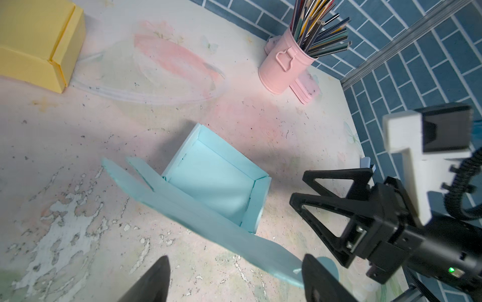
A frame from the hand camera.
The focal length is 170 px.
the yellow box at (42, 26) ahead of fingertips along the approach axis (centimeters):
20
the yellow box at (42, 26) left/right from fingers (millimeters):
left 229
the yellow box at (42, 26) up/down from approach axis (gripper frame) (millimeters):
up 136
